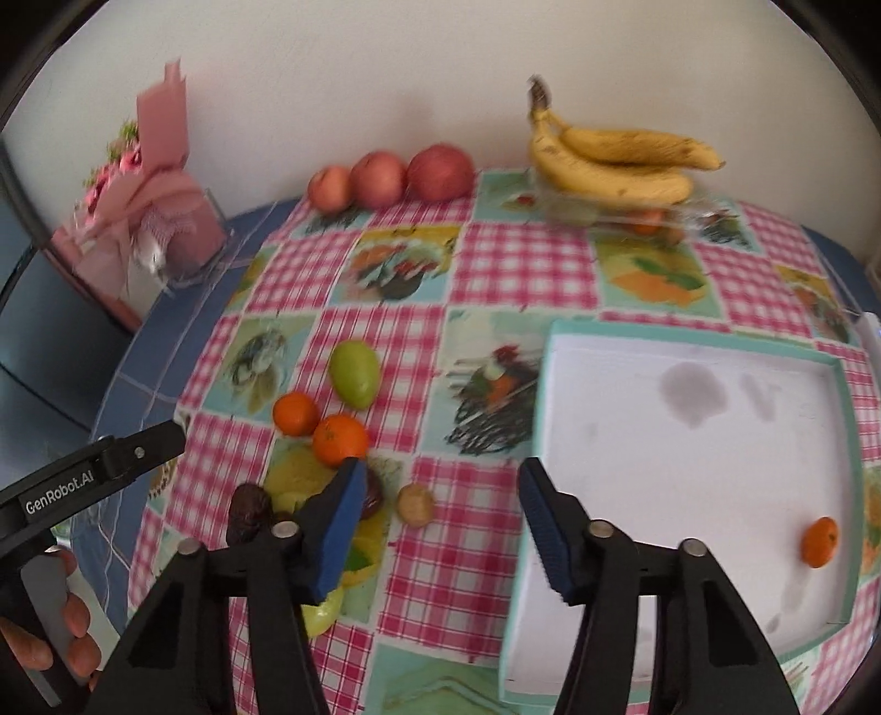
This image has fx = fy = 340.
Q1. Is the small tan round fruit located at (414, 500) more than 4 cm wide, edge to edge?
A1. No

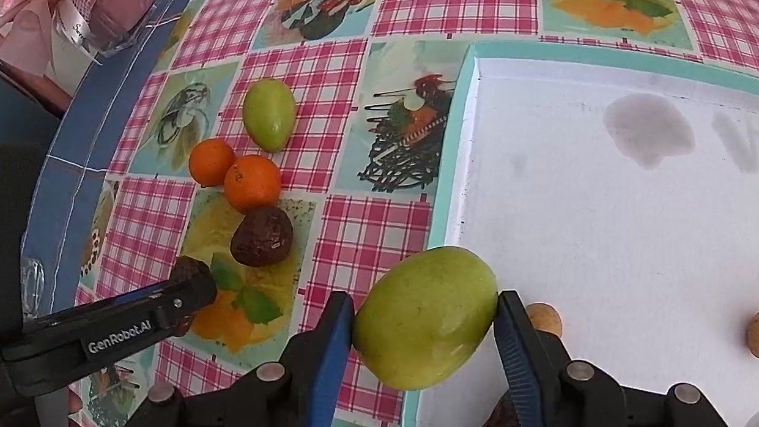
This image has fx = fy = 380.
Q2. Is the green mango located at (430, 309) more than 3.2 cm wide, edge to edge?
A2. Yes

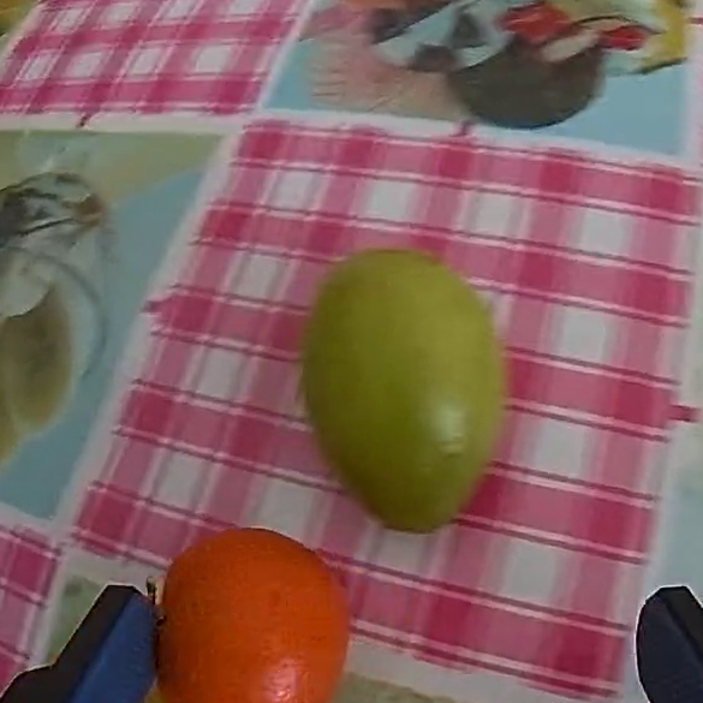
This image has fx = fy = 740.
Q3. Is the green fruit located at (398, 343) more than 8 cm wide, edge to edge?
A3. No

